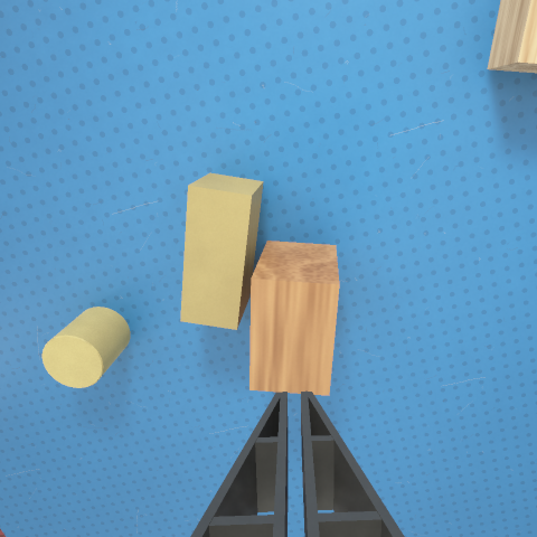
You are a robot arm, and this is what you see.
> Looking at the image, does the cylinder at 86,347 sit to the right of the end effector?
no
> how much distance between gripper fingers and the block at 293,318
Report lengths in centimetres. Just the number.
8.2
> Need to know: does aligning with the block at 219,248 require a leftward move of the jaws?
yes
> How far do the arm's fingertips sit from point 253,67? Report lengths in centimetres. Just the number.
17.5
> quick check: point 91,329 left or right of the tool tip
left
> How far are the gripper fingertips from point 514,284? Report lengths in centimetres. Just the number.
18.5
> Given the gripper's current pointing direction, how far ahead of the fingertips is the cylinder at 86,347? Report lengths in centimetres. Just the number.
11.7
